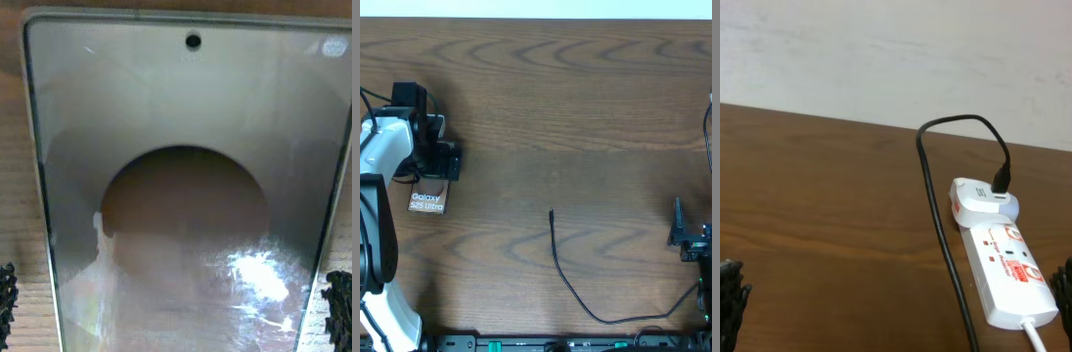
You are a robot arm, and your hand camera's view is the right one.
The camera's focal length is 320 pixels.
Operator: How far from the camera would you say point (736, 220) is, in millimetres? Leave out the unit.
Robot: 338
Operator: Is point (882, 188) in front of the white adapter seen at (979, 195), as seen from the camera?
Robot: No
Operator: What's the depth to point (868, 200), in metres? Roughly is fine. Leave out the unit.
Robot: 0.40
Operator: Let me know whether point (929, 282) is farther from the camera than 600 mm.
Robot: No
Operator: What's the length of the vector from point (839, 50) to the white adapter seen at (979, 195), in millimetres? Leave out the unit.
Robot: 370
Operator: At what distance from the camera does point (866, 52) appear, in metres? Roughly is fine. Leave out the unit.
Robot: 0.56
